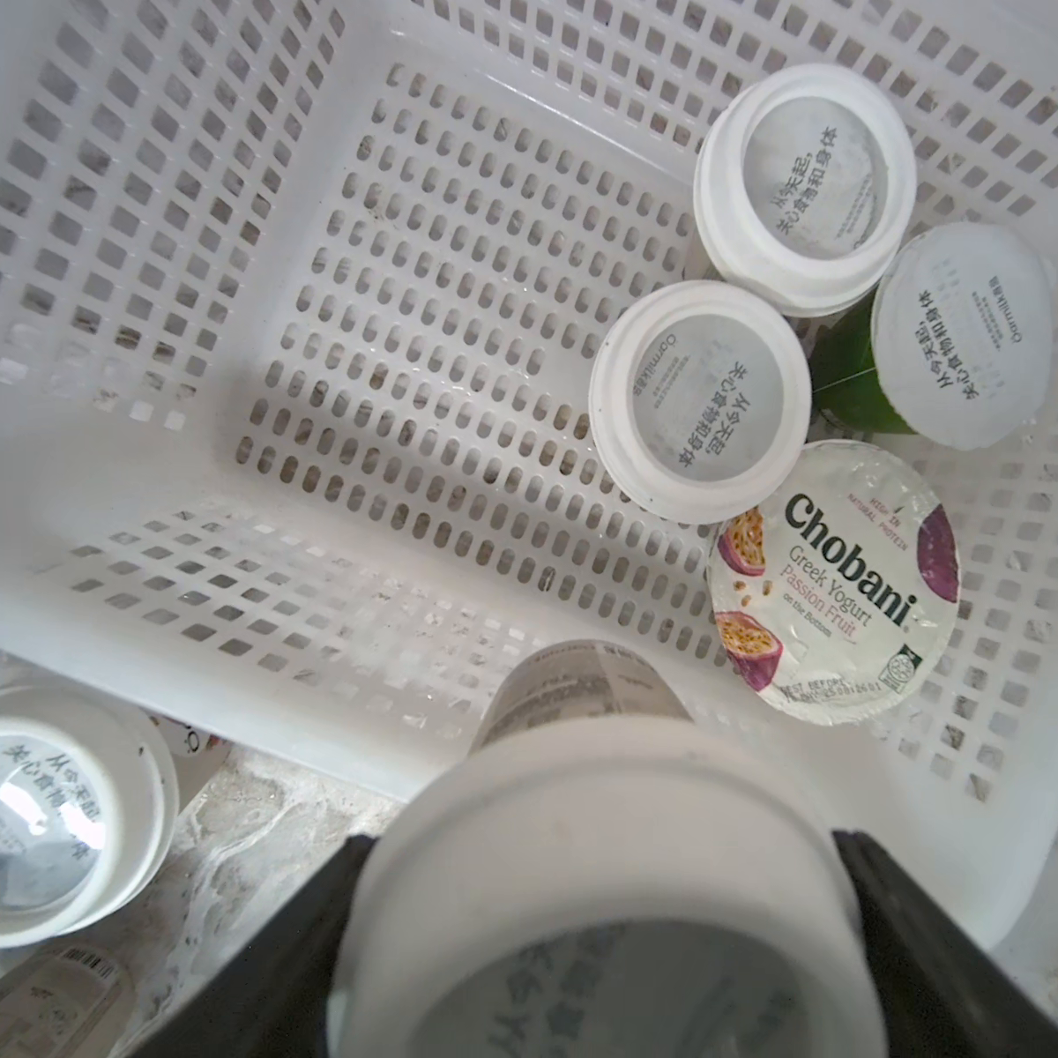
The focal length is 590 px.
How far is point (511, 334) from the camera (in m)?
0.253
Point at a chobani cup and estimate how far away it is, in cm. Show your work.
Location: (833, 570)
Endpoints: (746, 680), (935, 494)
Size in the image = sqrt((935 - 746)**2 + (680 - 494)**2) = 265 px
True size ~ 9.2 cm
Distance from the camera = focal length * true size / size in the image = 590 * 9.2 / 265 = 20.5 cm
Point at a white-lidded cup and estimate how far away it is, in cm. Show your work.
Location: (804, 163)
Endpoints: (711, 130), (902, 239)
Size in the image = sqrt((902 - 711)**2 + (239 - 130)**2) = 220 px
True size ~ 6.8 cm
Distance from the camera = focal length * true size / size in the image = 590 * 6.8 / 220 = 18.2 cm
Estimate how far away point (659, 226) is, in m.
0.259
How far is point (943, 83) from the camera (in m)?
0.194
